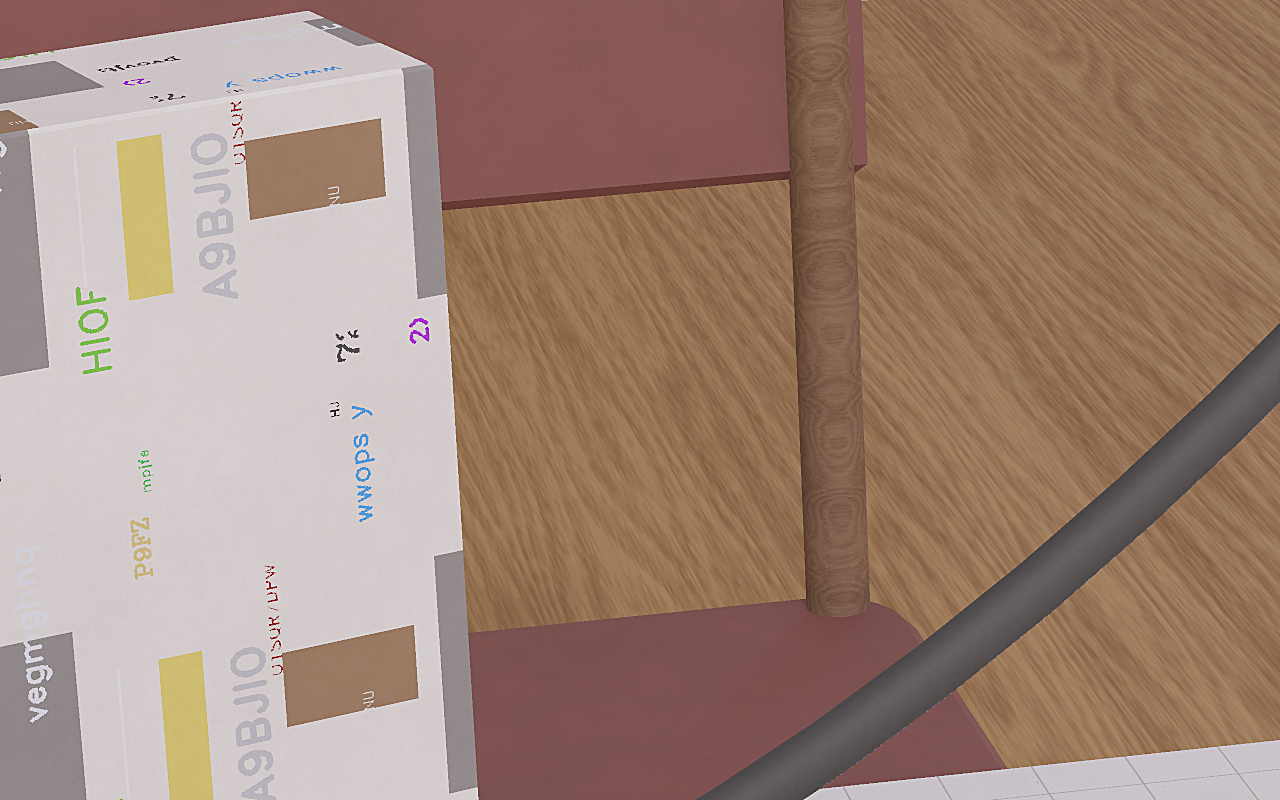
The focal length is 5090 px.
Identify the one closer to the camera: point x=751, y=741 or point x=1158, y=108.
Looking at point x=751, y=741 and point x=1158, y=108, what sits nearer the lens is point x=751, y=741.
How far does point x=893, y=157 lie from the point of view of this shot, in m?
The estimated depth of point x=893, y=157 from the camera is 4.78 m.
Is point x=721, y=299 nearer to the point the photo was taken from than point x=721, y=658? (yes/no)
No.
How far do you reckon point x=721, y=299 is from point x=751, y=741, in m?
In the real scene, point x=721, y=299 and point x=751, y=741 are separated by 2.28 m, point to point.
camera to point x=767, y=432 distance pls
Measure in m.
From the lens, point x=767, y=432 is about 3.99 m away.
